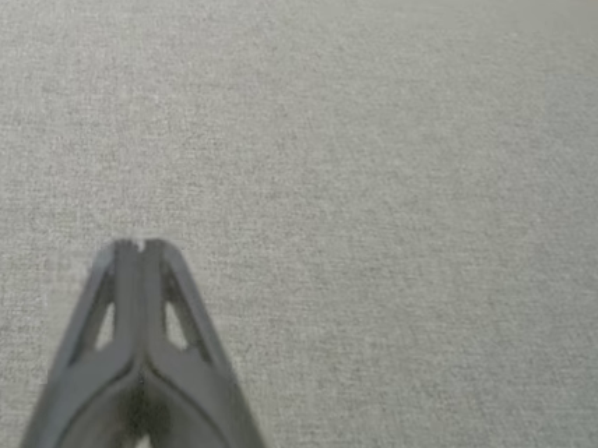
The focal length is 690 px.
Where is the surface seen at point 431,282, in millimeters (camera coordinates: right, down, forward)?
(45, 21, 261)

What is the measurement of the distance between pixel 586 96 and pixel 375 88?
0.379ft

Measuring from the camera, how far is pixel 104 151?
0.259 metres

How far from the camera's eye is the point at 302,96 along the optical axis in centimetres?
31.9

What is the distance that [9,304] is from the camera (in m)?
0.202

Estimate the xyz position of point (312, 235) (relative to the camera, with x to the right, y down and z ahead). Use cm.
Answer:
(0.4, 0.4, 25.9)

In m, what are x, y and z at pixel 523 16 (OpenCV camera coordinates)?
(0.135, -0.129, 0.456)

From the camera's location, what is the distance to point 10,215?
0.737ft

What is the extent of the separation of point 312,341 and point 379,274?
41 millimetres

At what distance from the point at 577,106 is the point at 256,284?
8.57 inches

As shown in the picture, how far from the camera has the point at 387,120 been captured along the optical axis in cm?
32.2

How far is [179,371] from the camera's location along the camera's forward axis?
0.253 ft

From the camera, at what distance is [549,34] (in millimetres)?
437

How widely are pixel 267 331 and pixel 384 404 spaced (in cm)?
4.2

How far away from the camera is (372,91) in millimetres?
337

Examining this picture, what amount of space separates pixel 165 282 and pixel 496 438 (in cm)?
16.6

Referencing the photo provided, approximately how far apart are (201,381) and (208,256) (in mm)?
163

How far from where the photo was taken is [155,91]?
294 mm
